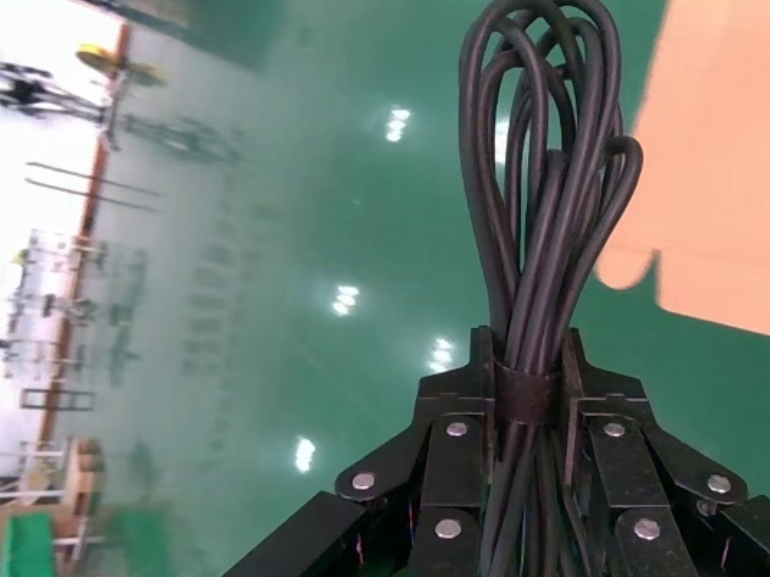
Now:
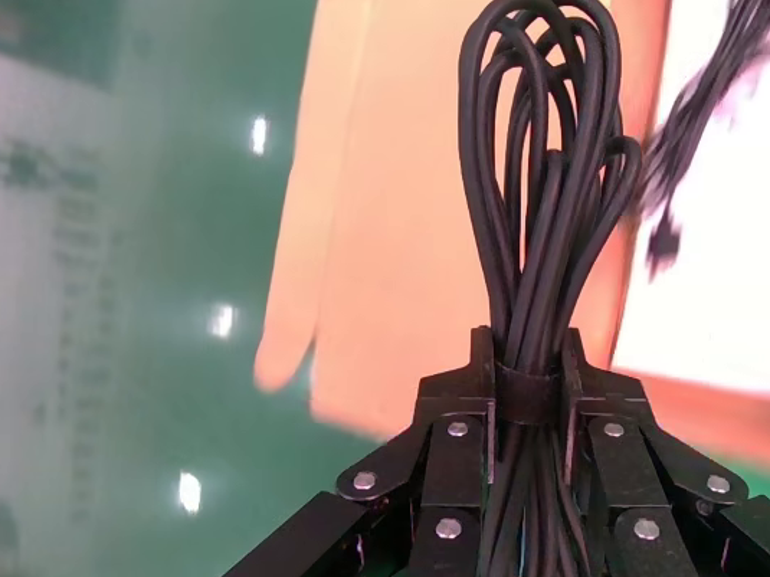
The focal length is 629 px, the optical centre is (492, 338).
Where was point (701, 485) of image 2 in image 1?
on the gripper
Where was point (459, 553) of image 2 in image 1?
on the gripper
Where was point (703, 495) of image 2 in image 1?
on the gripper
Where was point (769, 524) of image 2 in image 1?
on the gripper
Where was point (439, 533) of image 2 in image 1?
on the gripper
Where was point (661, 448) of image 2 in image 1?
on the gripper
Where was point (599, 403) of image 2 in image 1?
on the gripper
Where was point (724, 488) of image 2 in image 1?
on the gripper
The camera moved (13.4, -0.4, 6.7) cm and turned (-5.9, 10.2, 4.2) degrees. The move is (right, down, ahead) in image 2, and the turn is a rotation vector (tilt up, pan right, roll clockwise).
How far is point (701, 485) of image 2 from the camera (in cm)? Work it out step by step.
In image 1: it moves with the camera, so can't triangulate
Depth by eye ≈ 10.9 cm
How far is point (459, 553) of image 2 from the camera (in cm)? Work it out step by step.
In image 1: it moves with the camera, so can't triangulate
Depth by eye ≈ 9.0 cm
